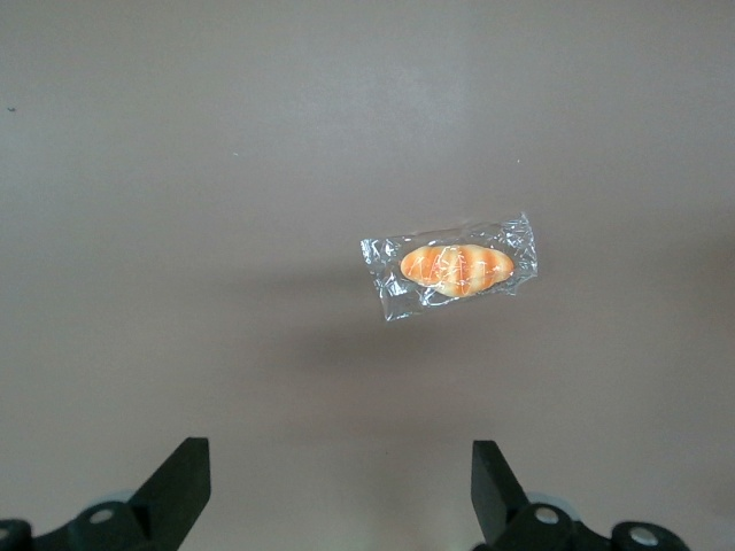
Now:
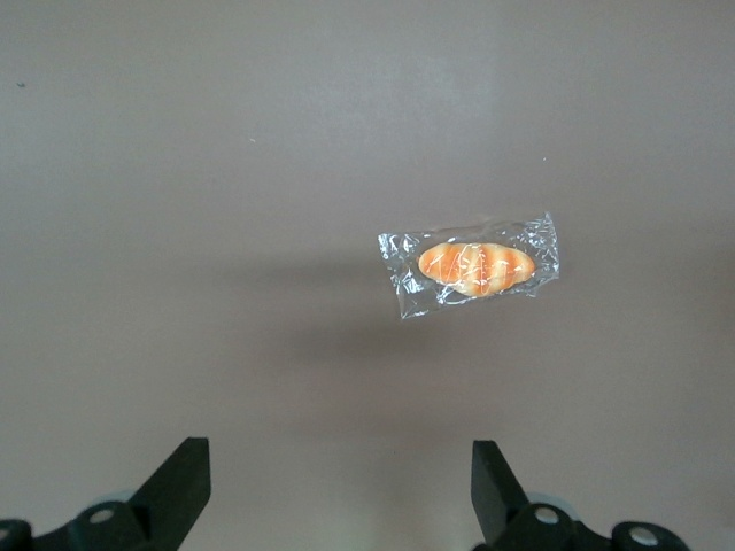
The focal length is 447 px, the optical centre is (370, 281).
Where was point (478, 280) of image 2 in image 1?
[458, 281]
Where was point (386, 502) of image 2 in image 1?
[380, 501]
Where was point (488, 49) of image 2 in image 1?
[459, 58]
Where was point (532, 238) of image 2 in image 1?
[509, 238]
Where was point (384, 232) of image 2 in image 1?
[366, 238]
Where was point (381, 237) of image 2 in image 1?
[364, 242]
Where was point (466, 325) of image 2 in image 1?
[450, 325]
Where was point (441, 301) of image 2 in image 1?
[424, 302]
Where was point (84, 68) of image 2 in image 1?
[72, 91]
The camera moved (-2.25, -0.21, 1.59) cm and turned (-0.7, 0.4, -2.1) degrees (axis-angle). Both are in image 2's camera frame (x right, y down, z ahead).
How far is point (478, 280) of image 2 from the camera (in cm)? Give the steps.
Match in image 1: (458, 281)
Lens distortion: small
Corrected for the turn = (458, 281) rotated by (0.7, -0.4, 2.1) degrees = (455, 279)
Parallax in x = 455 - 478 = -23 px
Pixels from centre = 455 - 370 = 85 px
Depth = (focal length * move right - pixels from centre * move ahead) / parallax = (447 * (-2.25) - 85 * 1.59) / (-23) = (-1005.75 - 135.15) / (-23) = -1140.9 / (-23) = 49.6 cm
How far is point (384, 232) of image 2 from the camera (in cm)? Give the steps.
Match in image 1: (366, 238)
Lens distortion: small
Corrected for the turn = (366, 238) rotated by (0.7, -0.4, 2.1) degrees = (365, 232)
Parallax in x = 365 - 384 = -19 px
Pixels from centre = 365 - 370 = -5 px
Depth = (focal length * move right - pixels from centre * move ahead) / parallax = (447 * (-2.25) - (-5) * 1.59) / (-19) = (-1005.75 - (-7.95)) / (-19) = -997.8 / (-19) = 52.5 cm
